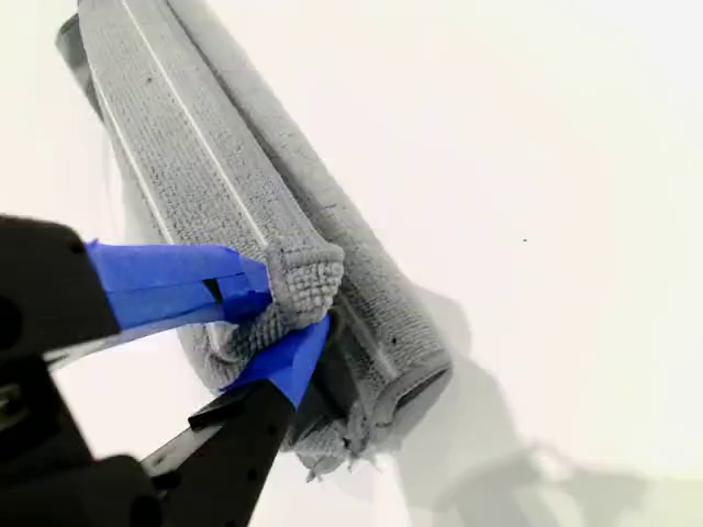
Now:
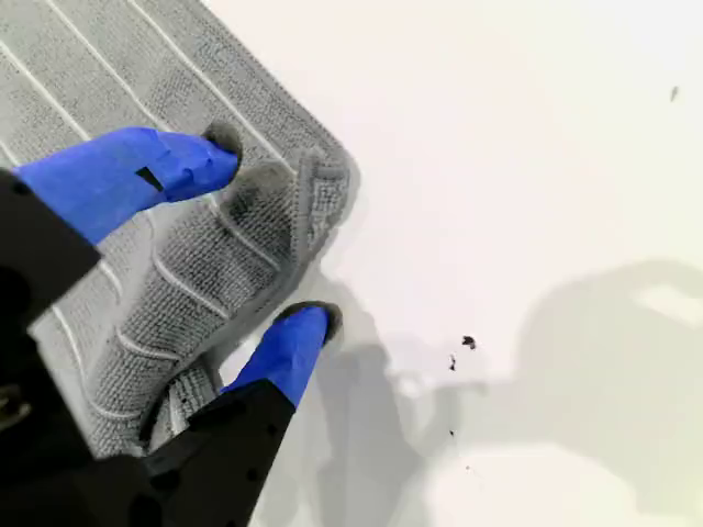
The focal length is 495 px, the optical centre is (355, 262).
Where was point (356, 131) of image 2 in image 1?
out of view
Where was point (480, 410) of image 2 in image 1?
out of view
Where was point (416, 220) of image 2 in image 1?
out of view
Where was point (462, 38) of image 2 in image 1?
out of view
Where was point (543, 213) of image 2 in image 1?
out of view
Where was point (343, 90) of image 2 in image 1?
out of view
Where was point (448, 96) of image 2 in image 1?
out of view
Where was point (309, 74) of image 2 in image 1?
out of view
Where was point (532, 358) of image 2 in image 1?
out of view
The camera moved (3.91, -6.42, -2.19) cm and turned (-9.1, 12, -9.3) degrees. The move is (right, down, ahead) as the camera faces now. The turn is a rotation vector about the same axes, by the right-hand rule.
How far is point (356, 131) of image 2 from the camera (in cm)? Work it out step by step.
Same point in image 1: out of view, so can't triangulate
Estimated depth ~ 14.4 cm
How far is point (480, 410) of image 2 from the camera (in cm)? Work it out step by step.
Same point in image 1: out of view, so can't triangulate
Estimated depth ~ 13.7 cm
